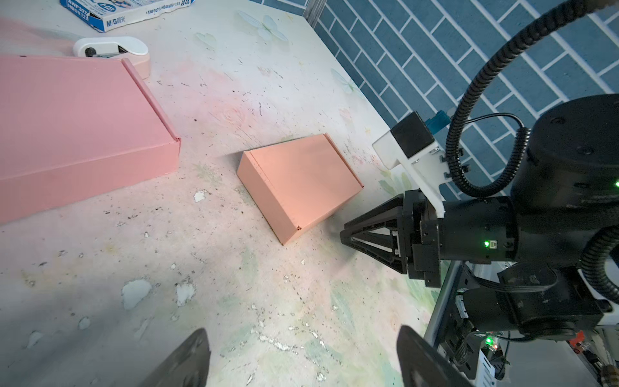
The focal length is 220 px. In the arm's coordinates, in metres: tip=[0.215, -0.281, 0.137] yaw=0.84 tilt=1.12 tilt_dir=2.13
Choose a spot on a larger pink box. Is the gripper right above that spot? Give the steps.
Larger pink box: pixel (73, 124)
Where the gripper would land: (223, 352)
Error right in the image ≈ -0.152 m
Error up in the image ≈ 0.138 m
Image right, in the arm's axes = (cos(yaw), sin(yaw)) = (cos(0.84), sin(0.84)) = (0.667, 0.745)
Image up, in the arm's axes = (-sin(yaw), cos(yaw)) = (-0.745, 0.667)
Move = error right × image right + error up × image up = -0.152 × (0.667, 0.745) + 0.138 × (-0.745, 0.667) = (-0.204, -0.021) m
Goal = tip + move = (0.215, -0.281) + (-0.204, -0.021) = (0.011, -0.302) m
Length of the move = √((-0.204)² + (-0.021)²) = 0.205 m
Lined up (within 0.02 m)? 0.205 ≥ 0.02, so no
